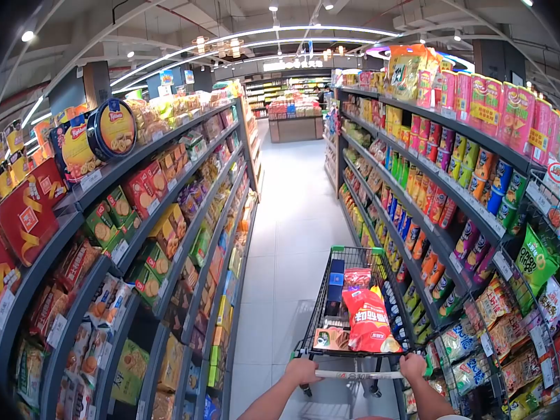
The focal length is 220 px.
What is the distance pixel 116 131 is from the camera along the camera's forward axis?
0.640 metres

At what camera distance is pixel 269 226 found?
2653mm

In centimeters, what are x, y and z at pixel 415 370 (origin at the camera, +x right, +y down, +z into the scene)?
(44.0, 51.6, 44.6)

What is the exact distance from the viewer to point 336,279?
1107 mm

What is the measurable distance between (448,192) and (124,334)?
1420 mm

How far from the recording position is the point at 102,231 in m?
0.541

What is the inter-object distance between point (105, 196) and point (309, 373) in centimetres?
91.4

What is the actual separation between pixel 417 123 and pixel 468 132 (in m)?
0.452

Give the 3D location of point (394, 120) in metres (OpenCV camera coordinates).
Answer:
(0.730, -0.591, 1.162)

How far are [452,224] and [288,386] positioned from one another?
1.094 metres

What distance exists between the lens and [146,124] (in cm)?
83.2

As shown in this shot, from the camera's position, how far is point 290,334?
1522 mm

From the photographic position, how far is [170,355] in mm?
726

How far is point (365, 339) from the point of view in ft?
2.472

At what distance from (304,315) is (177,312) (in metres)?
1.085

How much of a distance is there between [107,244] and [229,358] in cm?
125.3

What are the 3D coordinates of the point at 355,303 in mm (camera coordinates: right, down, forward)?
(379, 470, 965)

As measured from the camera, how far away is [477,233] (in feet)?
1.916
